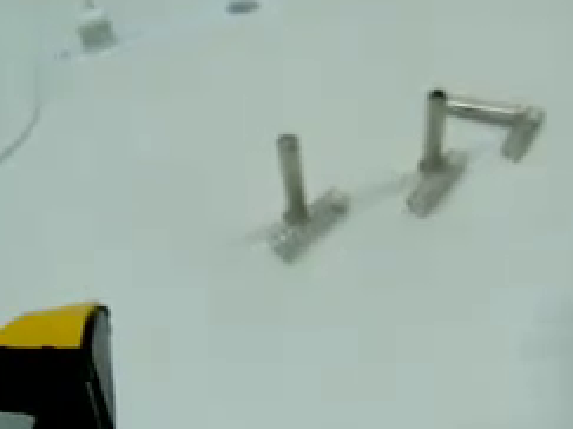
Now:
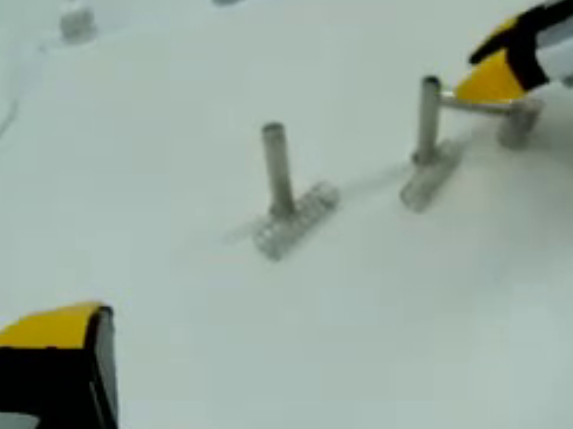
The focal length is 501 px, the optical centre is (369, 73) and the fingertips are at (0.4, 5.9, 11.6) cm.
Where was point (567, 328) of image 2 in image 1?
[565, 328]
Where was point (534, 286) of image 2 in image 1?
[536, 291]
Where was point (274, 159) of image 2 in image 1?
[289, 167]
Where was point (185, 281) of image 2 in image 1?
[201, 283]
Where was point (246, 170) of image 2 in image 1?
[261, 178]
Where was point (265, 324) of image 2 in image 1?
[278, 323]
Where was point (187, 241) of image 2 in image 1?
[204, 245]
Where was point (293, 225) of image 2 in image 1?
[306, 229]
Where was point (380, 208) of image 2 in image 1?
[389, 214]
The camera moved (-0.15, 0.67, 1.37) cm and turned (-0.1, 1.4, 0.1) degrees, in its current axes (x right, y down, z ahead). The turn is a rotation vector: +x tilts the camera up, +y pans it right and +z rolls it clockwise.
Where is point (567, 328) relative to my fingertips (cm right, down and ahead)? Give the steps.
Same point in image 1: (565, 328)
Lens distortion: too large to triangulate
Depth by eye ≈ 19.9 cm
Right of the camera ≈ 9.2 cm
Down from the camera ≈ 11.9 cm
Offset = (right, down, depth) - fingertips = (9.2, 11.9, 19.9) - (0.4, 5.9, 11.6) = (8.8, 6.0, 8.3) cm
If I closed now, would that point be between the fingertips? no
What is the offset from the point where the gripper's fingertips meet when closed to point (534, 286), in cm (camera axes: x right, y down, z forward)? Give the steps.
Same point in image 1: (536, 291)
Lens distortion: too large to triangulate
Depth by eye ≈ 22.2 cm
Right of the camera ≈ 8.1 cm
Down from the camera ≈ 10.5 cm
Offset = (right, down, depth) - fingertips = (8.1, 10.5, 22.2) - (0.4, 5.9, 11.6) = (7.7, 4.6, 10.6) cm
If I closed now, would that point be between the fingertips? no
